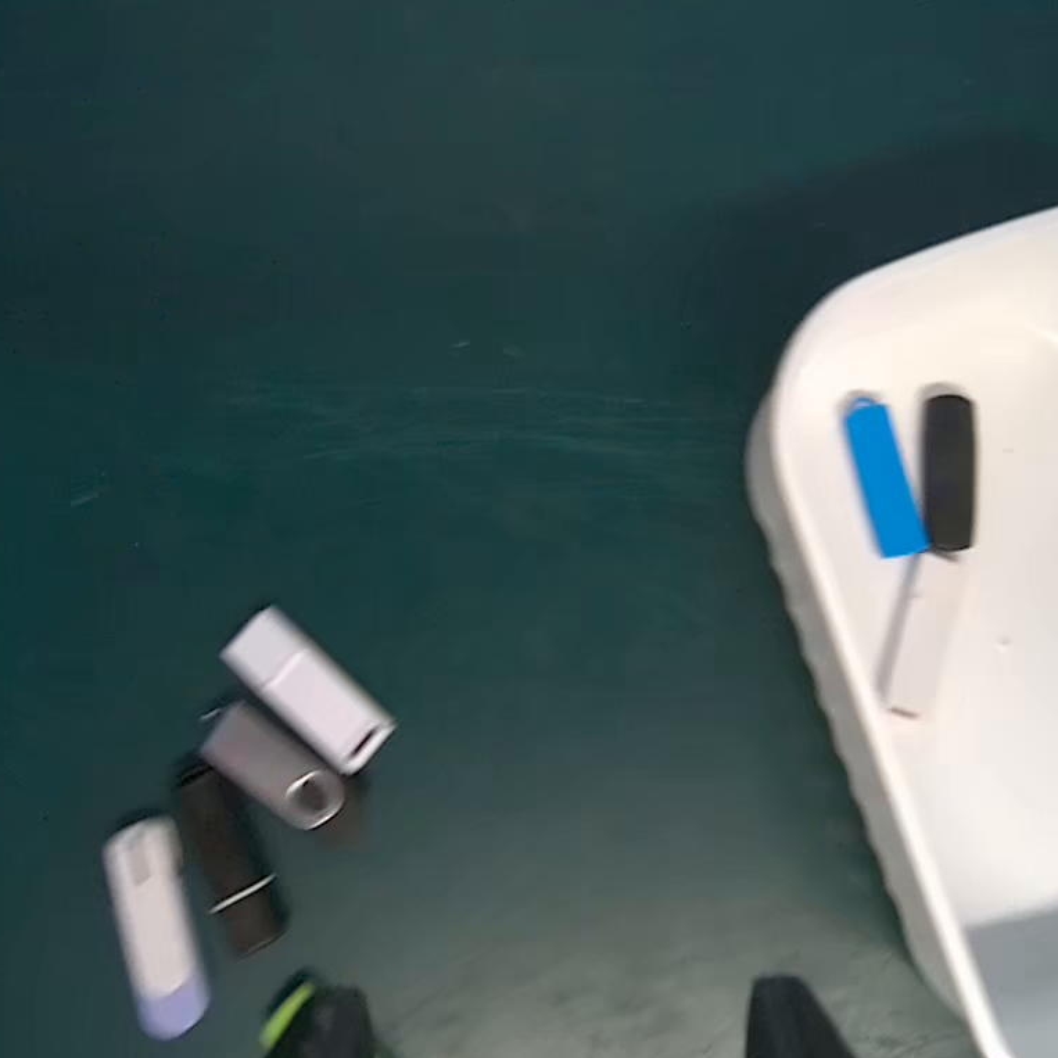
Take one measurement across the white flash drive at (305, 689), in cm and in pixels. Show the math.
Real span ≈ 5.6 cm
Opposite edges: (243, 627), (372, 755)
Span in the image = sqrt((372 - 243)^2 + (755 - 627)^2) = 182 px
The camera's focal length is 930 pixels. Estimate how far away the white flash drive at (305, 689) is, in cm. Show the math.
Distance from the camera = focal length * real span / span in the image = 930 * 5.6 / 182 = 28.6 cm
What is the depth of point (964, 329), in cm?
33.7
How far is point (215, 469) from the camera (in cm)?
30.8
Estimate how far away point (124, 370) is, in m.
0.309
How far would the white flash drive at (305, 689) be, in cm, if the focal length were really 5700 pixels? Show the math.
Distance from the camera = focal length * real span / span in the image = 5700 * 5.6 / 182 = 175.4 cm
